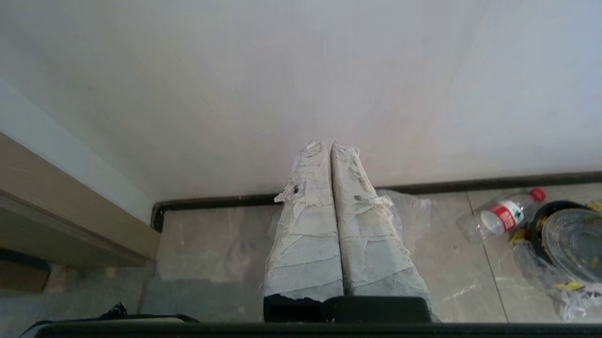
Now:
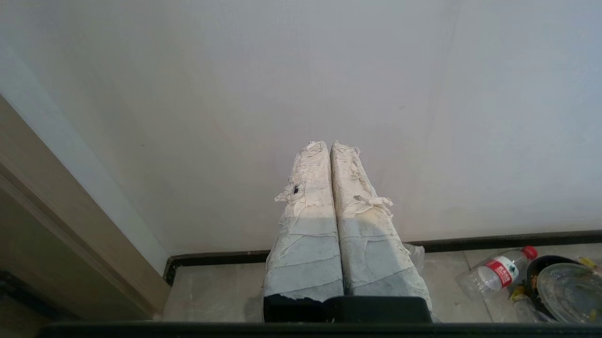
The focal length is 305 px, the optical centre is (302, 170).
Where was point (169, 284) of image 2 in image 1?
[158, 231]
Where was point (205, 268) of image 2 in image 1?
[195, 213]
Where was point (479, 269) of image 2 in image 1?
[483, 214]
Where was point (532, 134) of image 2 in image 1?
[581, 72]
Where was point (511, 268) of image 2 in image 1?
[517, 214]
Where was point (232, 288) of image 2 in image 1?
[224, 233]
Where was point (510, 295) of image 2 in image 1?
[511, 238]
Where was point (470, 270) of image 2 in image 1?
[472, 213]
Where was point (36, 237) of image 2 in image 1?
out of view
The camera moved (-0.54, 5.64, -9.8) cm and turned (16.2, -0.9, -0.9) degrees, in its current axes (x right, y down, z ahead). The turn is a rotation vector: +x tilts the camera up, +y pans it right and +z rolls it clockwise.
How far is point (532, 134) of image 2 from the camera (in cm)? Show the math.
In image 1: (581, 72)
Lens distortion: small
Corrected for the turn = (581, 72) rotated by (-16.2, 0.9, 0.9) degrees = (577, 165)
Disparity in x = 577 - 532 = 45 px
Pixels from centre = 577 - 302 = 275 px
Depth = (focal length * move right - pixels from centre * move ahead) / disparity = (305 * (-0.54) - 275 * (-9.8)) / 45 = (-164.7 - (-2695)) / 45 = 2530.3 / 45 = 56.2 cm
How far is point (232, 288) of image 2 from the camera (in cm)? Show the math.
In image 1: (224, 233)
Lens distortion: small
Corrected for the turn = (224, 233) rotated by (-16.2, 0.9, 0.9) degrees = (219, 329)
Disparity in y = 329 - 288 = 41 px
Pixels from centre = 329 - 170 = 159 px
Depth = (focal length * move down - pixels from centre * move ahead) / disparity = (305 * 5.64 - 159 * (-9.8)) / 41 = (1720.2 - (-1558.2)) / 41 = 3278.4 / 41 = 80.0 cm
